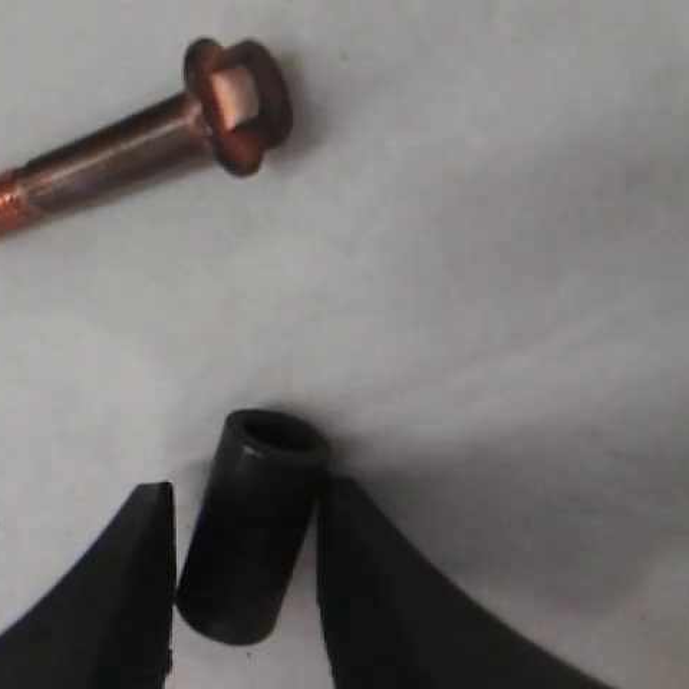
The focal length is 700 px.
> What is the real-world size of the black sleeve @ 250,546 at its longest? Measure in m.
Probably 0.037 metres.
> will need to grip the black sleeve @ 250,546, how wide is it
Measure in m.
Roughly 0.017 metres.
